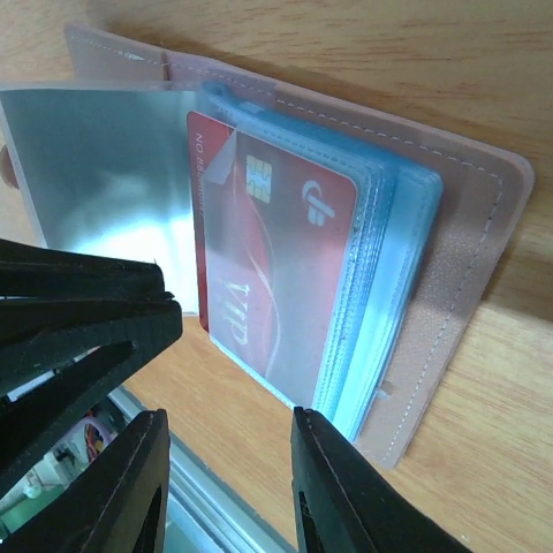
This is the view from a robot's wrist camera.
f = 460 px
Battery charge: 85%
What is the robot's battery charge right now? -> The battery charge is 85%.
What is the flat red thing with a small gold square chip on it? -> A plastic chip card
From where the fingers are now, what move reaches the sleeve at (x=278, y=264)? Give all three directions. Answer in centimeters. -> Getting the fingertips onto the sleeve at (x=278, y=264) requires moving 1.3 cm to the right, 2.1 cm up and 4.0 cm forward.
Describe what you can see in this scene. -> An open card holder with a pinkish stitched cover and clear bluish plastic pockets lies on a light wooden surface, with a red chip card in one of the pockets. Black gripper parts reach in from the left and bottom edges. Some blurry items and a pale teal edge can be seen in the bottom left corner.
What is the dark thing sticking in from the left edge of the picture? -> It is a black, ribbed part that looks like a gripper finger.
